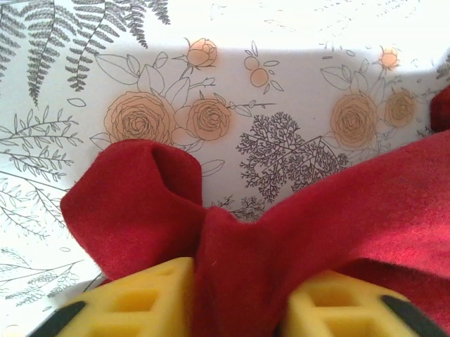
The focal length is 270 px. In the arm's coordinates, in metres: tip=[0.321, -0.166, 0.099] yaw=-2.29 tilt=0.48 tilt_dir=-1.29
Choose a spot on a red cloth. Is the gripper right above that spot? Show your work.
Red cloth: pixel (439, 108)
Going straight down, the gripper lands at: (232, 269)
Gap right in the picture ≈ 0.188 m
Gap up in the picture ≈ 0.072 m
Picture right, in the arm's axes = (cos(yaw), sin(yaw)) = (cos(-2.29), sin(-2.29)) = (-0.659, -0.752)
Picture up, in the arm's axes = (-sin(yaw), cos(yaw)) = (0.752, -0.659)
Move = gap right * picture right + gap up * picture up = 0.188 * (-0.659, -0.752) + 0.072 * (0.752, -0.659) = (-0.070, -0.189) m
New position = tip + move = (0.321, -0.166) + (-0.070, -0.189) = (0.251, -0.355) m
Length of the move = sqrt((-0.070)^2 + (-0.189)^2) = 0.202 m
Lined up (within 0.02 m)? 0.202 >= 0.02, so no
